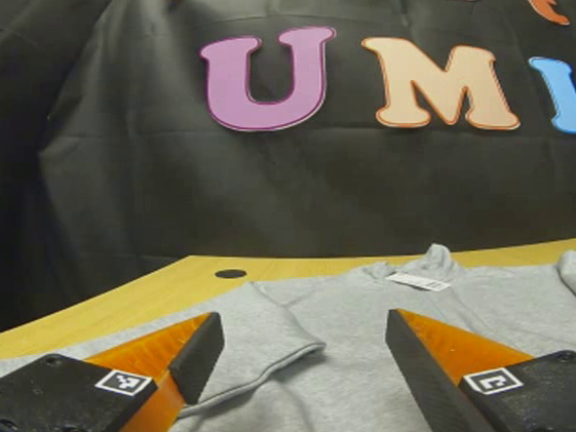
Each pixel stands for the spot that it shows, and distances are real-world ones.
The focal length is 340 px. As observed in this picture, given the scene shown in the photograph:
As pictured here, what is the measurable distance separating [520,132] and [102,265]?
102.0 centimetres

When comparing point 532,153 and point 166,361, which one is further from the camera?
point 532,153

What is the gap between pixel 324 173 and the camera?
2.083 feet

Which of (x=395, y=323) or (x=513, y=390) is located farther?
(x=395, y=323)

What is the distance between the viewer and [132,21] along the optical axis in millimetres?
616

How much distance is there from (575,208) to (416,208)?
0.435m

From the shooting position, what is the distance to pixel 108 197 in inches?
25.96

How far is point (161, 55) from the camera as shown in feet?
2.029

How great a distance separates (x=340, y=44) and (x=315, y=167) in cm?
30.4

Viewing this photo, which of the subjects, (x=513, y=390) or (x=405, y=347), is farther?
(x=405, y=347)

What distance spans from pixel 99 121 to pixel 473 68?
2.845 ft

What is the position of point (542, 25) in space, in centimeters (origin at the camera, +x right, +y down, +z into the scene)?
(71.9, -60.6, 56.1)

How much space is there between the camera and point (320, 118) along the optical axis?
1.983 ft

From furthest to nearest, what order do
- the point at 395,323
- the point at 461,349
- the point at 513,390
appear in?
the point at 395,323 → the point at 461,349 → the point at 513,390

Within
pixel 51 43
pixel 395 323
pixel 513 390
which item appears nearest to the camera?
pixel 513 390

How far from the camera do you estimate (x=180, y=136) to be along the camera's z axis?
639 mm

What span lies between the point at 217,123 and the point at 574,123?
2.838 ft

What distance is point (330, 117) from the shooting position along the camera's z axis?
60.4 cm

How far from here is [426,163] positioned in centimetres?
61.1

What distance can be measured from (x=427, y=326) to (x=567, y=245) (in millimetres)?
708

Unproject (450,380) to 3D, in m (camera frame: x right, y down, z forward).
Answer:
(0.047, 0.057, 0.078)

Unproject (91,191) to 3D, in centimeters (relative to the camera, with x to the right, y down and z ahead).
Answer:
(-44.7, -5.5, 65.0)

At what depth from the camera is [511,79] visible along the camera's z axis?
57.6cm
